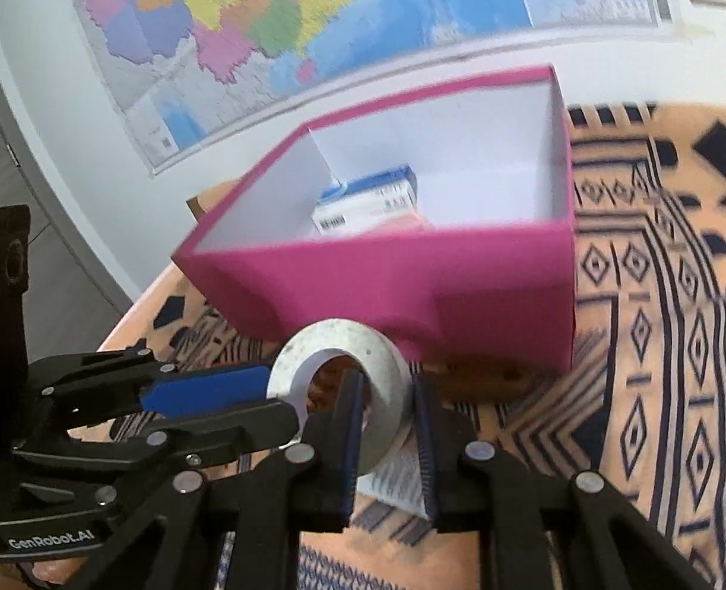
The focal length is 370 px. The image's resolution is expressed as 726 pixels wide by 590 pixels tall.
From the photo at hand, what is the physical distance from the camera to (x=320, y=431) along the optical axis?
8.8 cm

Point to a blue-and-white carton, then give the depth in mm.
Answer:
(367, 203), 363 mm

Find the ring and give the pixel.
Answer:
(382, 381)

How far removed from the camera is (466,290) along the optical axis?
0.164 meters

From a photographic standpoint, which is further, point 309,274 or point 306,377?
point 309,274

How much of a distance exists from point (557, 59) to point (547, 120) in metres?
0.072

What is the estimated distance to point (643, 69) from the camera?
0.736 feet

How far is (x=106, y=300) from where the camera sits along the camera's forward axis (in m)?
1.239

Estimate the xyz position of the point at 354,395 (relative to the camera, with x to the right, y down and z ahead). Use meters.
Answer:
(-0.003, 0.029, 0.103)

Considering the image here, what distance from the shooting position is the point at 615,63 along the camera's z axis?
0.238 meters

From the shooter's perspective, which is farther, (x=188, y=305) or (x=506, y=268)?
(x=188, y=305)

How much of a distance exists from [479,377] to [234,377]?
5.09 inches

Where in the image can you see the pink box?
(400, 286)

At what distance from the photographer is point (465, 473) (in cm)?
7.4

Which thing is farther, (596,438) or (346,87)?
(346,87)

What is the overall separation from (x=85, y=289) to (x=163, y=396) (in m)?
1.450

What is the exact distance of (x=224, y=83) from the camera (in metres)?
0.456

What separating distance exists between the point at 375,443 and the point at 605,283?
0.196 metres

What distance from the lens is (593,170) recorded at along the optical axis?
296 millimetres

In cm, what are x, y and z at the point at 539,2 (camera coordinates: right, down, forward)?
(16.2, -27.8, 23.2)
